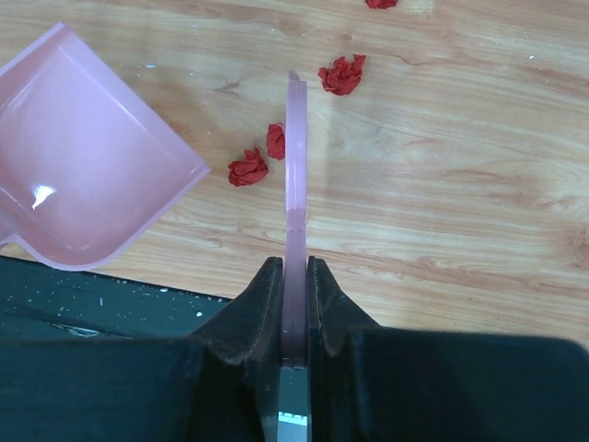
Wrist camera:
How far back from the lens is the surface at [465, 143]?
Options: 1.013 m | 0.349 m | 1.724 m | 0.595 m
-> 0.349 m
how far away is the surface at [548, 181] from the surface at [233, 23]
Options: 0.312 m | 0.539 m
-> 0.312 m
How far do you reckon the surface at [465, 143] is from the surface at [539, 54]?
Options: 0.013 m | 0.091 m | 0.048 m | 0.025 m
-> 0.091 m
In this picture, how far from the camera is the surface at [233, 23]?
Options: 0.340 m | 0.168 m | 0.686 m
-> 0.340 m
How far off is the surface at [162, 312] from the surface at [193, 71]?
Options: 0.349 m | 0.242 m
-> 0.242 m
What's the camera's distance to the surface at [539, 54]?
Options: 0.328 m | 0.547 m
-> 0.328 m
